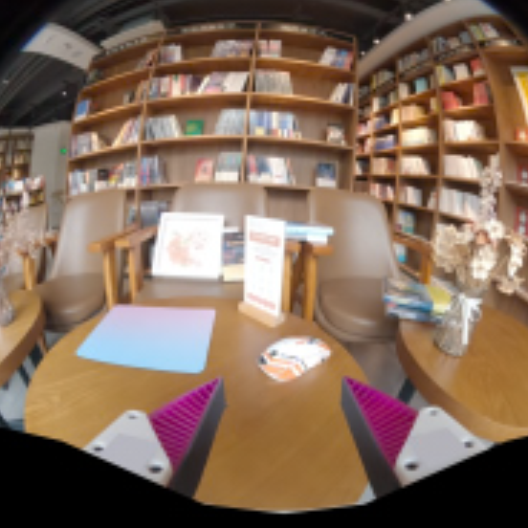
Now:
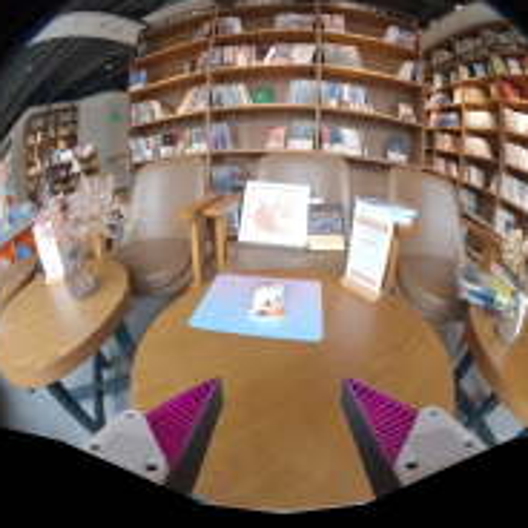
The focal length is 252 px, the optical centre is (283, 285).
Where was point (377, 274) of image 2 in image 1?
[274, 295]
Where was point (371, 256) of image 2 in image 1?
[266, 275]
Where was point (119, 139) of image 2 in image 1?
[63, 172]
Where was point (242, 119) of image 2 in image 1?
[173, 152]
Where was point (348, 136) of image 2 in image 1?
[274, 165]
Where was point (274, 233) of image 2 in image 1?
[187, 266]
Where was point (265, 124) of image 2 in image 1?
[194, 157]
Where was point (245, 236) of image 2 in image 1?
[159, 270]
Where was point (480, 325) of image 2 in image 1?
[415, 341]
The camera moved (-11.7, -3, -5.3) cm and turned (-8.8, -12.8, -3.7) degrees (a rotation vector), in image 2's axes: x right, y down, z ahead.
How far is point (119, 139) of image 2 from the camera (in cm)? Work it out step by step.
Match in image 1: (63, 172)
Lens distortion: too large to triangulate
Estimated depth ~ 423.6 cm
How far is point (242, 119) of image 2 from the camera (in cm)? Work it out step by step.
Match in image 1: (173, 152)
Lens distortion: too large to triangulate
Estimated depth ~ 181.4 cm
